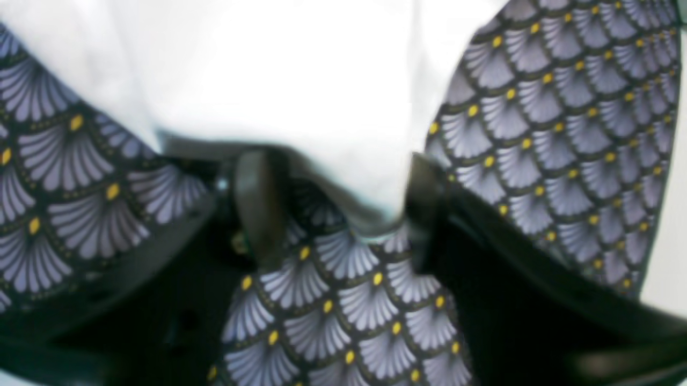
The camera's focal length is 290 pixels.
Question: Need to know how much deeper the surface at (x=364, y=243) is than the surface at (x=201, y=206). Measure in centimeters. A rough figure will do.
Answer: 6 cm

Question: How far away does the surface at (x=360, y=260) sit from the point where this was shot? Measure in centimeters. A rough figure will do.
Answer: 14 cm

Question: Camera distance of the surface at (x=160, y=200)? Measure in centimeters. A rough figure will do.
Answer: 12 cm

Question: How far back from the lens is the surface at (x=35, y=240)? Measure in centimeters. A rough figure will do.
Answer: 11 cm

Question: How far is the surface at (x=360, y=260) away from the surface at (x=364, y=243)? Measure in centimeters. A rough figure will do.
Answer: 1 cm

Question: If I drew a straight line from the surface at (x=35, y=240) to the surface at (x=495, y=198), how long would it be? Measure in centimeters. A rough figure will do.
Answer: 20 cm

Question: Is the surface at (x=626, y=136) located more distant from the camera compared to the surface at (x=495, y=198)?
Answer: Yes

